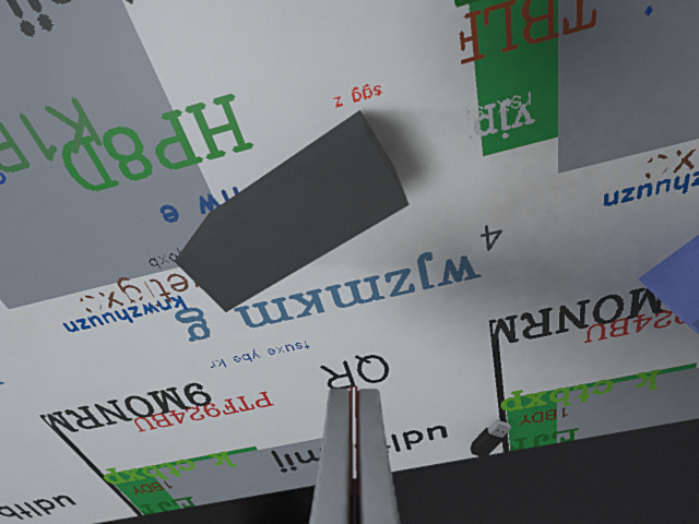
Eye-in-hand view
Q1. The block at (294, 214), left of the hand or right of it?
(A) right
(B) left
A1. B

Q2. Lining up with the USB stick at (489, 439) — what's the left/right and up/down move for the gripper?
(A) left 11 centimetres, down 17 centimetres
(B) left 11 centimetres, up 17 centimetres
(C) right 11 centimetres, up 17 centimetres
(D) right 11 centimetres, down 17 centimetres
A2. D

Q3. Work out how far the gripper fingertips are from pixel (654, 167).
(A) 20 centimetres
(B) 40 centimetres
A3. A

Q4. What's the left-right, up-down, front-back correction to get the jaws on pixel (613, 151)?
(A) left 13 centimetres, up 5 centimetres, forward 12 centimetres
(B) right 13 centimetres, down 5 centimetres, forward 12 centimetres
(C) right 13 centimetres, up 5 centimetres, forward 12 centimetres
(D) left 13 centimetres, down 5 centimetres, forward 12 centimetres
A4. C

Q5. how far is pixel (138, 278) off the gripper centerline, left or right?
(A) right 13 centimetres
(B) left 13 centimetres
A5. B

